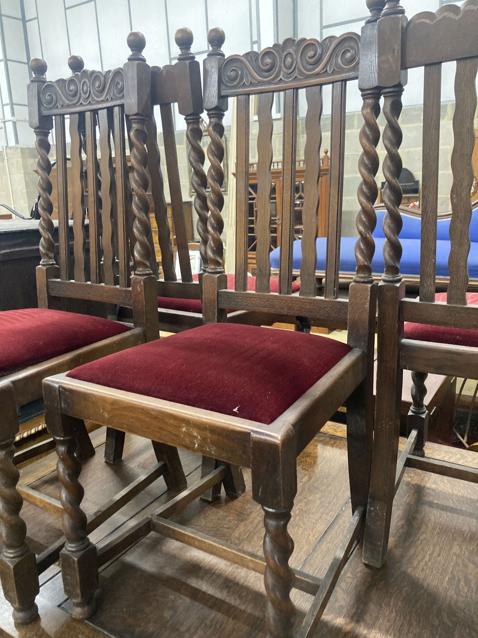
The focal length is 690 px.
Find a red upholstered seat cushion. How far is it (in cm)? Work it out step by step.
Location: (222, 369)
Edge pixels: (67, 375), (350, 348)
Size in the image = √((350 − 67)² + (375 − 348)²) = 284 px
Real size ≈ 45.0 cm
Distance from the camera = focal length × real size ÷ size in the image = 690 × 45.0 ÷ 284 = 109.3 cm
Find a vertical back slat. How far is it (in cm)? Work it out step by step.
Location: (429, 180)
Edge pixels: (428, 301), (433, 66)
Size in the image = √((433 − 428)² + (301 − 66)²) = 235 px
Real size ≈ 39.2 cm
Distance from the camera = focal length × real size ÷ size in the image = 690 × 39.2 ÷ 235 = 115.1 cm
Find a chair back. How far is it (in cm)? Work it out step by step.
Location: (104, 185)
Edge pixels: (79, 57), (107, 302)
Size in the image = √((107 − 79)² + (302 − 57)²) = 247 px
Real size ≈ 53.1 cm
Distance from the camera = focal length × real size ÷ size in the image = 690 × 53.1 ÷ 247 = 148.3 cm
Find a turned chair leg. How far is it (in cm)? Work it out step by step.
Location: (72, 510)
Edge pixels: (53, 381), (85, 617)
Size in the image = √((85 − 53)² + (617 − 381)²) = 238 px
Real size ≈ 40.3 cm
Distance from the camera = focal length × real size ÷ size in the image = 690 × 40.3 ÷ 238 = 116.8 cm
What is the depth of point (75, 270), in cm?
155.8
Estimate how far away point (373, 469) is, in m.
1.298
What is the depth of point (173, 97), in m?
1.373
